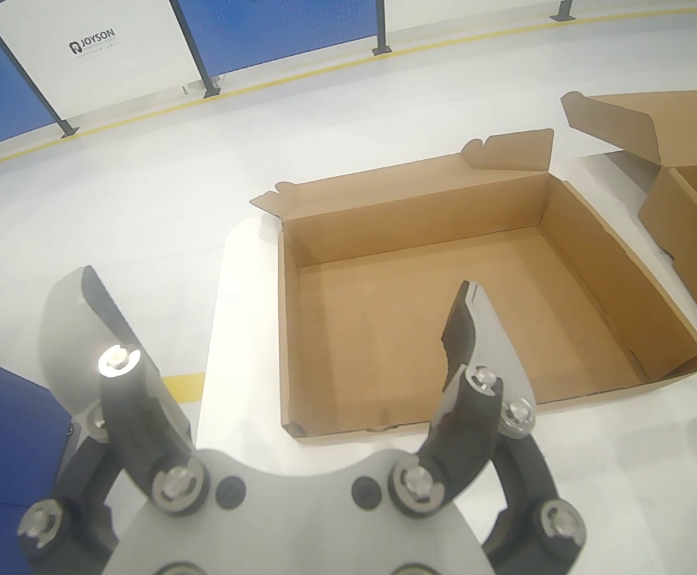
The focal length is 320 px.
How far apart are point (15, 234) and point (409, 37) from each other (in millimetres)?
3348

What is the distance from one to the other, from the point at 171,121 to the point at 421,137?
1989mm

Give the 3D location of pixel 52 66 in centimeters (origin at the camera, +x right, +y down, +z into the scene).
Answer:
(-240.9, -180.8, 210.3)

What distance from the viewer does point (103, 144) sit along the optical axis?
7.560 ft

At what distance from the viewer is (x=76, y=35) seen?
6.521ft

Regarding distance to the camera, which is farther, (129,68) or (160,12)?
(129,68)

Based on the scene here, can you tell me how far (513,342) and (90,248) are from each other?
6.666ft

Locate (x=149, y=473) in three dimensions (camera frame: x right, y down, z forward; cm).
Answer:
(-4.1, 3.9, 6.2)

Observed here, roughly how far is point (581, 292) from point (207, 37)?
3.044 metres

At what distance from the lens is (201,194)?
5.702 feet

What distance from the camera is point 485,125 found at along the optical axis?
1.814 metres

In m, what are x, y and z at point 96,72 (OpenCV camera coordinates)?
(-2.085, -1.796, 2.236)

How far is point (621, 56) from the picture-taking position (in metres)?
2.145

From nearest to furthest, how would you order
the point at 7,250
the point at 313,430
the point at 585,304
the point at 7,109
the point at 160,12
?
the point at 313,430 → the point at 585,304 → the point at 7,250 → the point at 160,12 → the point at 7,109

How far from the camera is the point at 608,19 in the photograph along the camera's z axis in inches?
100.07

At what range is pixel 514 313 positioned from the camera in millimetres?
347

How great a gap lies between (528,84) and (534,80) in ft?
0.204

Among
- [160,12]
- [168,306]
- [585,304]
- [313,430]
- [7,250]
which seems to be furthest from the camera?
[160,12]

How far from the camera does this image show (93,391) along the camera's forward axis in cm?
7.5

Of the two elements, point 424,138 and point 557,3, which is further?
point 557,3

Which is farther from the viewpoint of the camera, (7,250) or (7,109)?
(7,109)

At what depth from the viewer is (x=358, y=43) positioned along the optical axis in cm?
257.2

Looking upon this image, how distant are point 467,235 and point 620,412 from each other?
0.734ft
